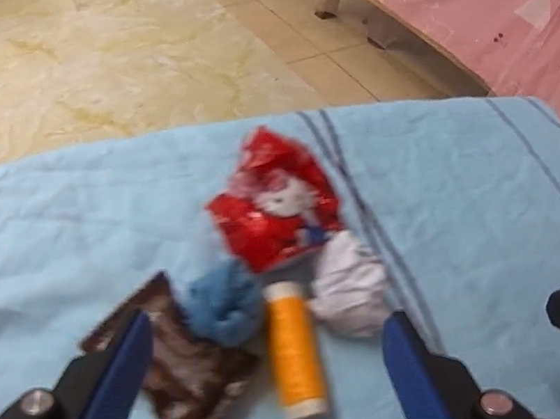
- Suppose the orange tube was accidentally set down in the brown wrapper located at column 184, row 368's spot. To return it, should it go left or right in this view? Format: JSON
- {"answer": "right"}
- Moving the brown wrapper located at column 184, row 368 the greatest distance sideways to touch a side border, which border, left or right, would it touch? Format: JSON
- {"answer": "right"}
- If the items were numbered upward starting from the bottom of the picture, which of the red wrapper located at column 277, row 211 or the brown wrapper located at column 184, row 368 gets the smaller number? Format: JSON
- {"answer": "the brown wrapper"}
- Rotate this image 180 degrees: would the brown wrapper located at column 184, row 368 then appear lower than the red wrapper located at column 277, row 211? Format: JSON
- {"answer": "no"}
